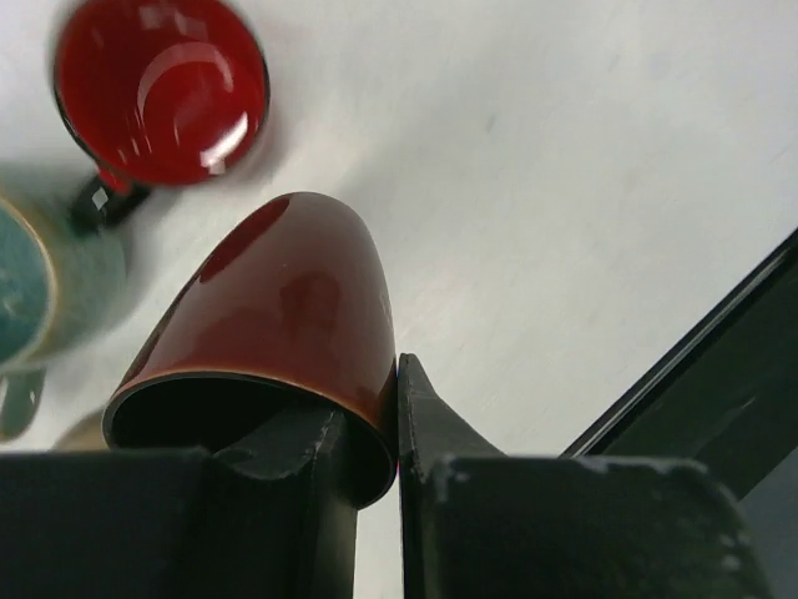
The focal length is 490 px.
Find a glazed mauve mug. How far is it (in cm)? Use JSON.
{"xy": [281, 318], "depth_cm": 11.3}
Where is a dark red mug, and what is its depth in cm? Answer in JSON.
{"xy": [162, 81], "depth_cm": 27.0}
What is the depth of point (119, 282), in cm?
27.2
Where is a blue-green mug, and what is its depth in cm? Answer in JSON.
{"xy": [62, 268], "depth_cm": 21.9}
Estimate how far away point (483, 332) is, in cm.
34.5
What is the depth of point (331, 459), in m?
0.08
